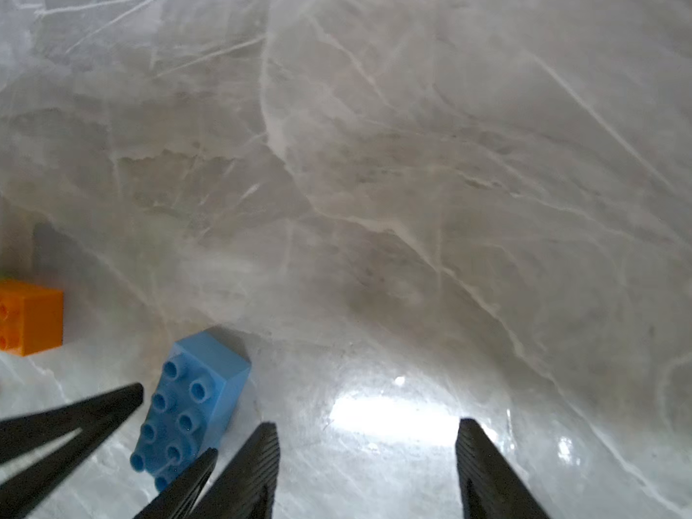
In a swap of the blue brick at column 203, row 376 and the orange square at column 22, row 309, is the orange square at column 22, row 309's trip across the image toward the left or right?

right

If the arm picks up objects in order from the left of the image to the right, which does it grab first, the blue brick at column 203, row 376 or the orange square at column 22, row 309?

the orange square

